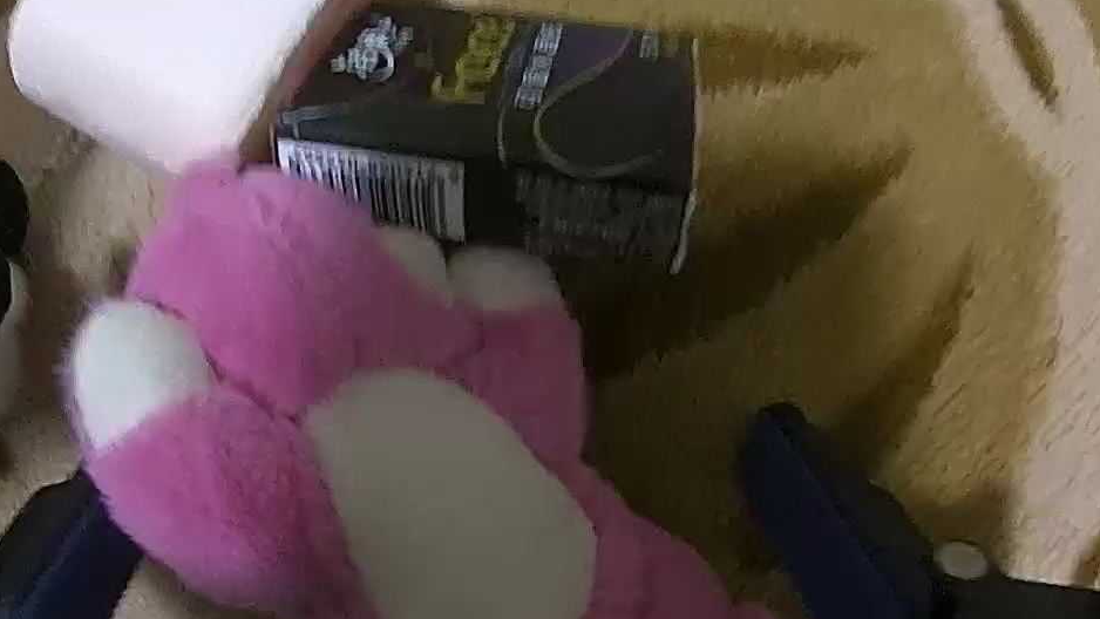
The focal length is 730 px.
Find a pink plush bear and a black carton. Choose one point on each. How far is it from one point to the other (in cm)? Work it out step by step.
Pink plush bear: at (337, 426), depth ≈ 8.1 cm
Black carton: at (545, 135), depth ≈ 10.3 cm
Difference in the image plane ≈ 4.4 cm
Depth difference = 10.3 − 8.1 = 2.2 cm
Distance = √(difference in the image plane² + depth difference²) = √(4.4² + 2.2²) = 4.9 cm
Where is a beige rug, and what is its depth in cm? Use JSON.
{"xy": [1053, 103], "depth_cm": 12.0}
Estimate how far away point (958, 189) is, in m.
0.120
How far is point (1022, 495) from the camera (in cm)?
9.6
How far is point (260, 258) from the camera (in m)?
0.086
